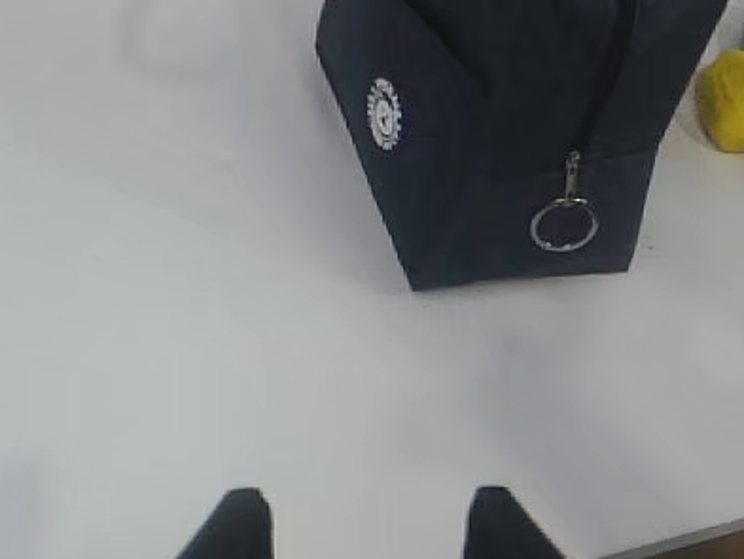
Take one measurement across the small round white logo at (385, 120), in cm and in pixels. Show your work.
True span ≈ 3.0 cm
Edge pixels: (385, 80), (385, 148)
Span in pixels = 148 - 80 = 68 px
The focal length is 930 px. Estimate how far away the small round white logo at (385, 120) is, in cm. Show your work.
Distance from the camera = focal length · true span / span in pixels = 930 · 3.0 / 68 = 41.0 cm
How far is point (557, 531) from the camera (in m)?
0.363
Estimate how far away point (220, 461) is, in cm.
36.4
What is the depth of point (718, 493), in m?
0.382
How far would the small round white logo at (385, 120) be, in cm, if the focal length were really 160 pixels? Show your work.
Distance from the camera = focal length · true span / span in pixels = 160 · 3.0 / 68 = 7.1 cm
